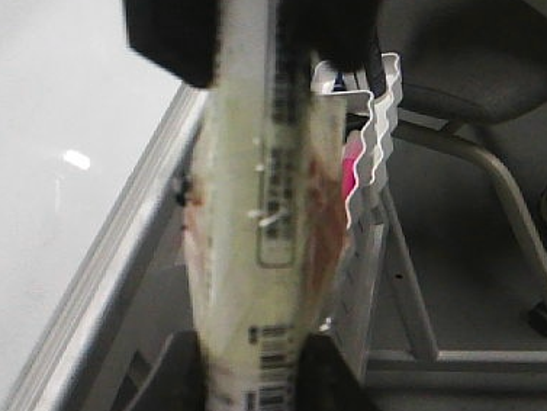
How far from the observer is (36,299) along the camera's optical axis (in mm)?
285

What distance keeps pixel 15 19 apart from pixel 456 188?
126.9 centimetres

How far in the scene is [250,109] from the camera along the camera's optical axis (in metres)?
0.096

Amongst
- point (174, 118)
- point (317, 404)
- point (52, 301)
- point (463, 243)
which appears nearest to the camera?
point (317, 404)

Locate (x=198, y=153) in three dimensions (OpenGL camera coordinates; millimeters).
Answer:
(-11, 8, -106)

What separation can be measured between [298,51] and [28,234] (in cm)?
23.1

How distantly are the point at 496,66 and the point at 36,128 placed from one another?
84.2 cm

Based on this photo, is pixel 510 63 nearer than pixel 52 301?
No

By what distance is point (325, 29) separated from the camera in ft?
0.297

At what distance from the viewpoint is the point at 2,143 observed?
312mm

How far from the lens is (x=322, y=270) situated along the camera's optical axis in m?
0.116

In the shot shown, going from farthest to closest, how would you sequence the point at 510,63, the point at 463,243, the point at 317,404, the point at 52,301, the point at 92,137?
the point at 463,243, the point at 510,63, the point at 92,137, the point at 52,301, the point at 317,404

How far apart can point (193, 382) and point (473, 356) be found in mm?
1182

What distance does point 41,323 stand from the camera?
28.2 centimetres

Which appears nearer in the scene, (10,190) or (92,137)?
(10,190)

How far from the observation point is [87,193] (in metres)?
0.324

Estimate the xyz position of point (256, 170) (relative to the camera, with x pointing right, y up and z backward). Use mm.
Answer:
(-2, 5, -97)

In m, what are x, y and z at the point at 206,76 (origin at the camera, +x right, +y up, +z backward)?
(-0.009, 0.018, -0.099)

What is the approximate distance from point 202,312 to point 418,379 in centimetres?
121.2

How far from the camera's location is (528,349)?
47.66 inches

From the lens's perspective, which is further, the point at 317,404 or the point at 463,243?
the point at 463,243

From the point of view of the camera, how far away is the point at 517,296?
1.285 metres
